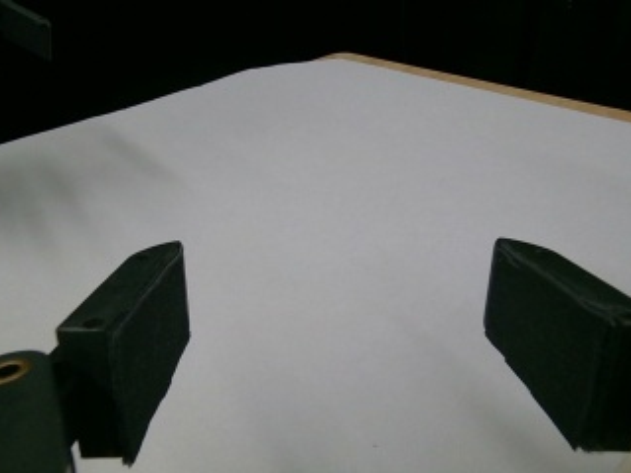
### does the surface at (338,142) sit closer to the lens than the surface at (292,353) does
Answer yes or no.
No.

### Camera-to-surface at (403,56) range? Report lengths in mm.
1529 mm.

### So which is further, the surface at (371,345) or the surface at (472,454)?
The surface at (371,345).

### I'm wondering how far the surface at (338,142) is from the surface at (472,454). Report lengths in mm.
277 mm.

